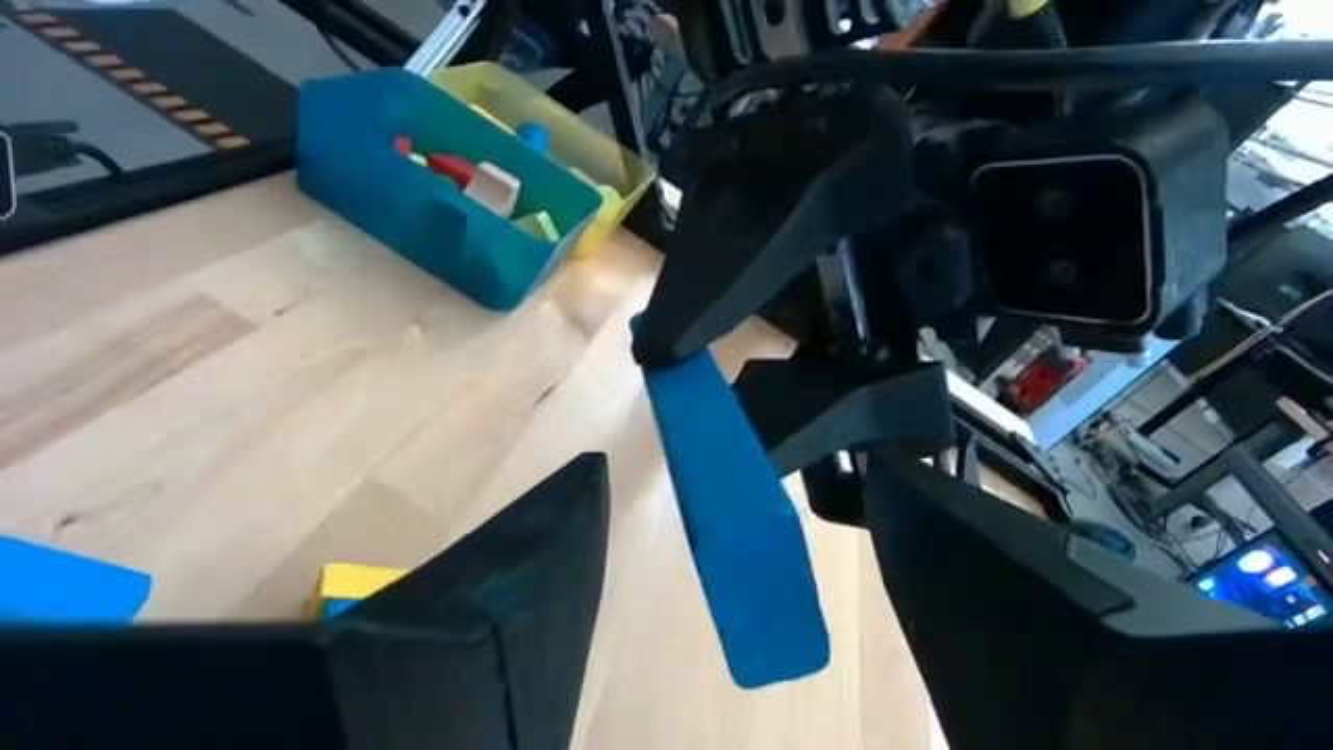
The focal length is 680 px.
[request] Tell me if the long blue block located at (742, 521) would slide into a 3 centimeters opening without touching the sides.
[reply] Yep
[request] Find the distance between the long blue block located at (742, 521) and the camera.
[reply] Approximately 9.0 centimeters
